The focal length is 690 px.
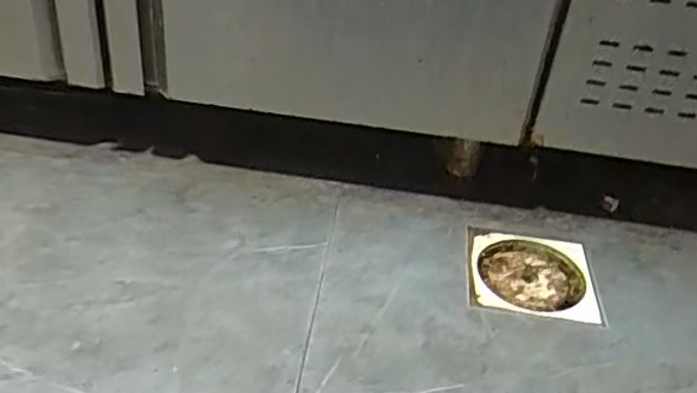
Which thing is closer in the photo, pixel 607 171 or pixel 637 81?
pixel 637 81

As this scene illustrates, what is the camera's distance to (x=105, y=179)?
1224mm

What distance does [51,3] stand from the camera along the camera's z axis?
1.082m

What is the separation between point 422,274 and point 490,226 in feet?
0.637

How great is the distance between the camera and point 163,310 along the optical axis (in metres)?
0.963

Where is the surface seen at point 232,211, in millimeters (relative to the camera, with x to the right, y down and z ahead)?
(-197, 26, 1160)

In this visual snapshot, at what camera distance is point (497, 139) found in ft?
3.620

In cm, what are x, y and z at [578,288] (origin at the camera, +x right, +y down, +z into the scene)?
(37.1, 14.9, 111.3)

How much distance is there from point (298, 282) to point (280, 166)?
29.7 centimetres

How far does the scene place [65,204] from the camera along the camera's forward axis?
3.732 ft

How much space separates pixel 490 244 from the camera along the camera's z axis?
3.899 ft

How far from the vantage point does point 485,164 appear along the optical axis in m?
1.203

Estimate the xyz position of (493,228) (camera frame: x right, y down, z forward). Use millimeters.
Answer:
(258, 57, 1220)

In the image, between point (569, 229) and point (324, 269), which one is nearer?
point (324, 269)

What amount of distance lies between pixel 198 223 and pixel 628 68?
0.717 meters

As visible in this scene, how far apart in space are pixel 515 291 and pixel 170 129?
0.655 m

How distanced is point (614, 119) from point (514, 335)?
37.4 cm

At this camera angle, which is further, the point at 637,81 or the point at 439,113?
the point at 439,113

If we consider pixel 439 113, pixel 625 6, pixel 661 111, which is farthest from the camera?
pixel 439 113

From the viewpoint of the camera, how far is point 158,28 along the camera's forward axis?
1233 millimetres

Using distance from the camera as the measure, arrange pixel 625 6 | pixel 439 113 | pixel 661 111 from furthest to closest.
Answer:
pixel 439 113, pixel 661 111, pixel 625 6

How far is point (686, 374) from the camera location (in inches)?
37.82

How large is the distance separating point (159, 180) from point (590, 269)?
0.754m
